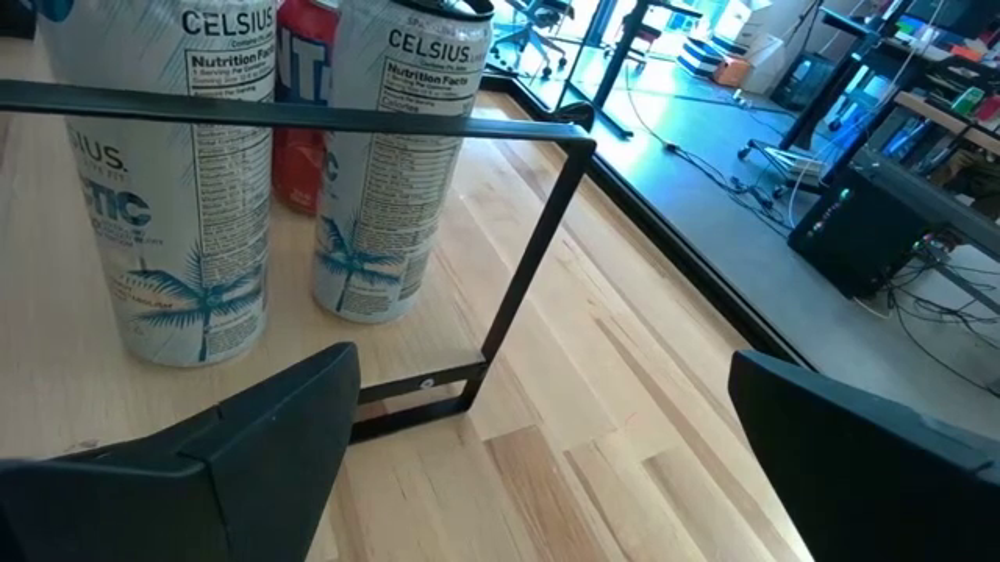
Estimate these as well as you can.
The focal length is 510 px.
Along the approach vector, what's the offset from the TCP to the red can? Round it. 21 centimeters
What's the planar correction from the current tool axis to the red can? Round it. left 14 centimeters and up 2 centimeters
